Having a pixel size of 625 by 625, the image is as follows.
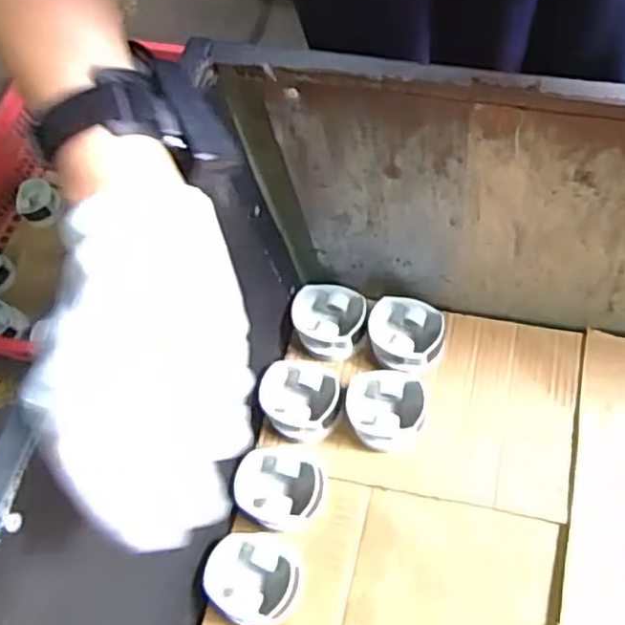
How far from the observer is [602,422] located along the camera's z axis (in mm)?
638

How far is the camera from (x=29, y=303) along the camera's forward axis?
1.19 m

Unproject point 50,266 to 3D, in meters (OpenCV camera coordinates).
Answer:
(-0.445, -0.084, 1.230)

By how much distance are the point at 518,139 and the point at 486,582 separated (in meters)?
0.40

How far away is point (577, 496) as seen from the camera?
24.31 inches

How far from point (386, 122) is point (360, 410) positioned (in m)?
0.31

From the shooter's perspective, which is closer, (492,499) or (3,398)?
(492,499)

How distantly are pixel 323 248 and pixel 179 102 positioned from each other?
0.31 meters

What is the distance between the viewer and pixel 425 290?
703 millimetres

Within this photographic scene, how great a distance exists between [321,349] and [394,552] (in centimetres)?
20.8

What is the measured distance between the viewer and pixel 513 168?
48.0 centimetres

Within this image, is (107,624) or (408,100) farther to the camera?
(107,624)

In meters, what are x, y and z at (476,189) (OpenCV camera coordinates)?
(0.131, -0.098, 0.517)

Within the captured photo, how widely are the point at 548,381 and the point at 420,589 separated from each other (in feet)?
0.77

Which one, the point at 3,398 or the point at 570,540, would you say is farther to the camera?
the point at 3,398

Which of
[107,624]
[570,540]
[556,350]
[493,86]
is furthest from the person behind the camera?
[556,350]

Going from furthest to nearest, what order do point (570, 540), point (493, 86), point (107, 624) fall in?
point (570, 540) > point (107, 624) > point (493, 86)

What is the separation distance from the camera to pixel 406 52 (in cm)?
49.0

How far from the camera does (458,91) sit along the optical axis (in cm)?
42.6

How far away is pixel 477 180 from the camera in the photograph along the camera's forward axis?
506 mm

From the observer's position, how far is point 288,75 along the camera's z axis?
458 mm

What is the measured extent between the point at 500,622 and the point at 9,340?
0.87m

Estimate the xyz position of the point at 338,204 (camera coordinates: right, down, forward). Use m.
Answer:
(0.025, -0.096, 0.592)
